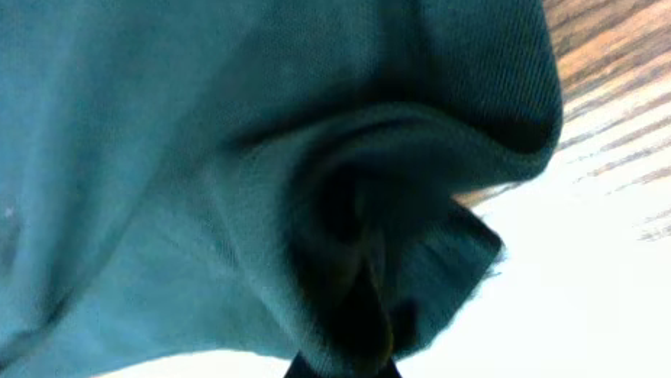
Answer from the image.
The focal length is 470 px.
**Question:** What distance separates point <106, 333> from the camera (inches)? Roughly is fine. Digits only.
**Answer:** 9

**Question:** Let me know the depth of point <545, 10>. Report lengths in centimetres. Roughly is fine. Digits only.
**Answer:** 8

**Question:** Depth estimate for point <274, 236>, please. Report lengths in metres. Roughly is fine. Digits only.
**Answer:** 0.11

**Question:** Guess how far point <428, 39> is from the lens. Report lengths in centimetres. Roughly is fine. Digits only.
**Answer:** 9

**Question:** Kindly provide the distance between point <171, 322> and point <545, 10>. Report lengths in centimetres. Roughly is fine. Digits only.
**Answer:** 19

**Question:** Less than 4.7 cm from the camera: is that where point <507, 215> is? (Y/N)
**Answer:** N

